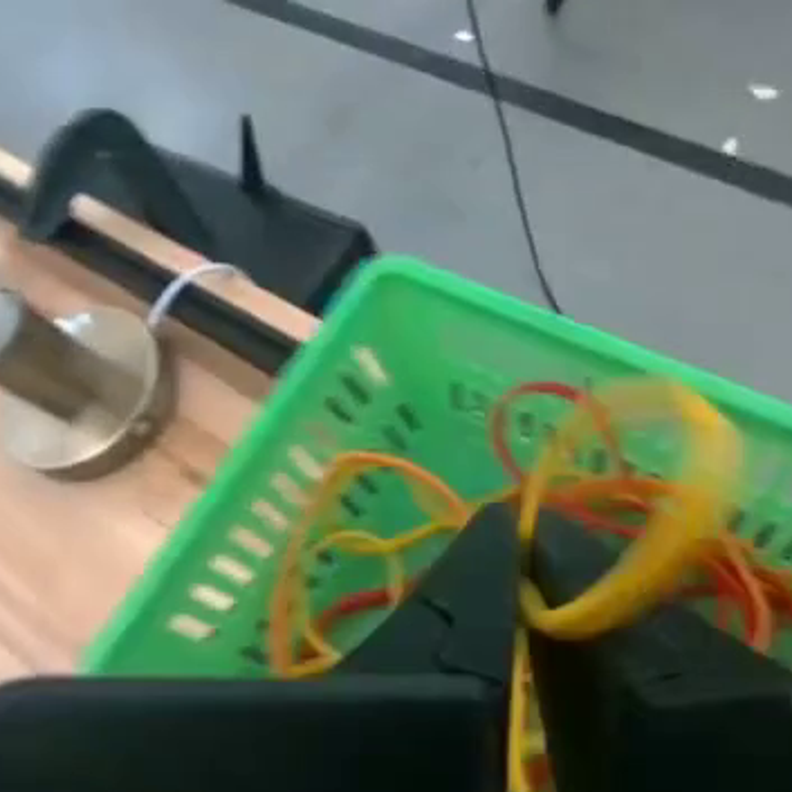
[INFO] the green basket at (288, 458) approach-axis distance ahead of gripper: 51 mm
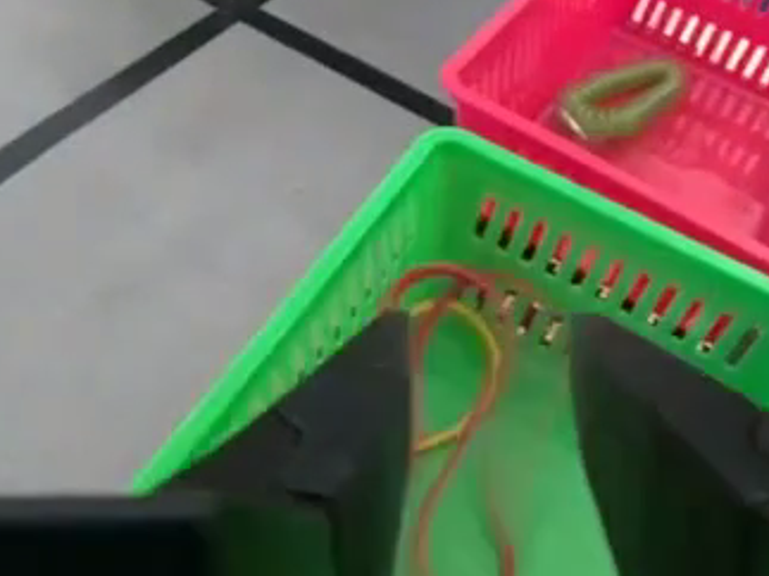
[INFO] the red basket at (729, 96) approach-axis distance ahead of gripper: 210 mm
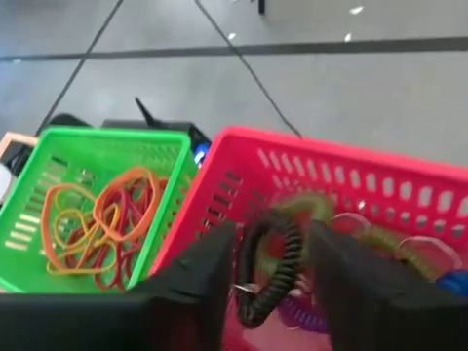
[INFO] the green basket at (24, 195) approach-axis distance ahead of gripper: 120 mm
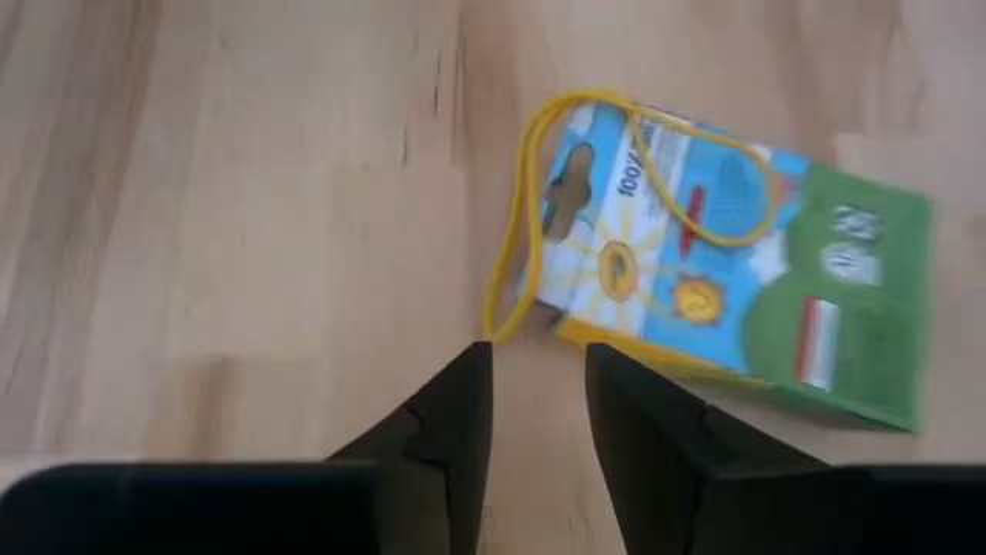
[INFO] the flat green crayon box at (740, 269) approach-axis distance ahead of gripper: 34 mm
